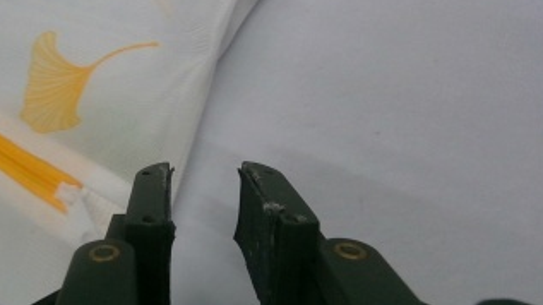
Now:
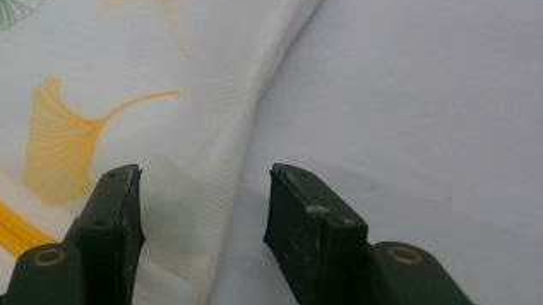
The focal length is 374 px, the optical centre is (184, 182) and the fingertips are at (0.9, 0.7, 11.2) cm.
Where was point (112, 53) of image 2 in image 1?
[101, 11]
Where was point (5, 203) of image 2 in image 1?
[5, 135]
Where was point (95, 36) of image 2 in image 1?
out of view
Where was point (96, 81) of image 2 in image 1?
[87, 35]
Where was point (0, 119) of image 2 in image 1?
[3, 67]
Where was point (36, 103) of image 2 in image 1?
[35, 54]
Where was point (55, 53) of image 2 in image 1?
[52, 11]
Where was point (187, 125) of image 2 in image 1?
[161, 72]
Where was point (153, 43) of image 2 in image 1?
[136, 2]
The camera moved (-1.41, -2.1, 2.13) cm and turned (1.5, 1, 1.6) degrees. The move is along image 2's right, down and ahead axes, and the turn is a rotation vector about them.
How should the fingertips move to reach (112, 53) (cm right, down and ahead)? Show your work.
Same point in image 1: (101, 11)
Lens distortion: small
Without the rotation = (101, 11) rotated by (-1.5, -1, -1.6) degrees = (91, 24)
Shift in y = 24 - 53 = -29 px
Pixels from centre = 24 - 182 = -158 px
Depth = (focal length * move down - pixels from centre * move ahead) / shift = (374 * (-2.1) - (-158) * 2.13) / (-29) = (-785.4 - (-336.54)) / (-29) = -448.86 / (-29) = 15.5 cm
Right of the camera = (x - centre x) * depth / focal length = (112 - 184) * 15.5 / 374 = -3.0 cm
Down from the camera = (y - centre y) * depth / focal length = (53 - 182) * 15.5 / 374 = -5.3 cm
Offset = (right, down, depth) - fingertips = (-3.0, -5.3, 15.5) - (0.9, 0.7, 11.2) = (-3.9, -6.0, 4.3) cm
Would closing now pinch that exact spot? no
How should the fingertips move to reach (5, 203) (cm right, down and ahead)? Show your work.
Same point in image 1: (5, 135)
Lens distortion: small
Without the rotation = (5, 135) rotated by (-1.5, -1, -1.6) degrees = (-4, 150)
Shift in y = 150 - 203 = -53 px
Pixels from centre = 150 - 182 = -32 px
Depth = (focal length * move down - pixels from centre * move ahead) / shift = (374 * (-2.1) - (-32) * 2.13) / (-53) = (-785.4 - (-68.16)) / (-53) = -717.24 / (-53) = 13.5 cm
Right of the camera = (x - centre x) * depth / focal length = (5 - 184) * 13.5 / 374 = -6.5 cm
Down from the camera = (y - centre y) * depth / focal length = (203 - 182) * 13.5 / 374 = 0.8 cm
Offset = (right, down, depth) - fingertips = (-6.5, 0.8, 13.5) - (0.9, 0.7, 11.2) = (-7.4, 0.1, 2.3) cm
Would closing now pinch that exact spot? no
